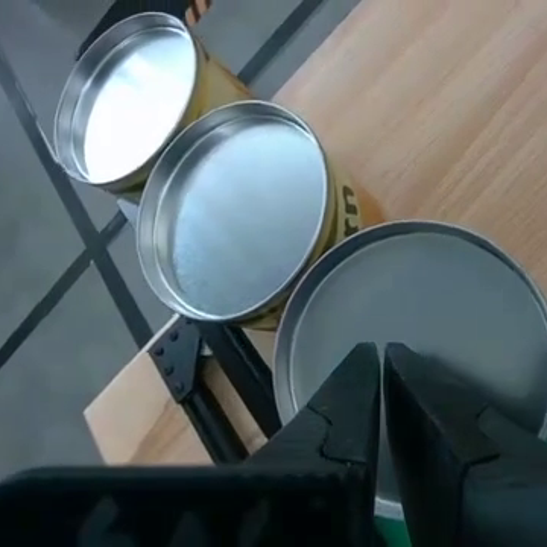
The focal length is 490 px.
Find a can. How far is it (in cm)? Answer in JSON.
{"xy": [146, 82], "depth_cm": 17.3}
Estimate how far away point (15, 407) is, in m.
1.772
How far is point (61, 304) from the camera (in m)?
1.785
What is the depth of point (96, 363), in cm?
164.8
